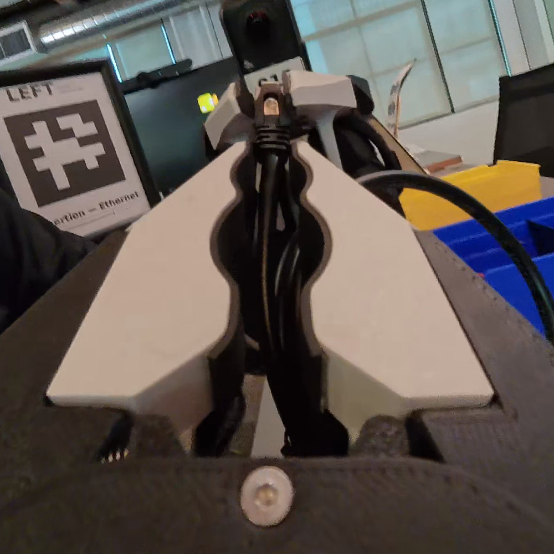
depth of pixel <401, 441> (centimeters): 6
pixel <290, 210> camera distance (centimeters): 14
proximity winner pixel <68, 349> vs pixel <159, 126>: pixel <68, 349>
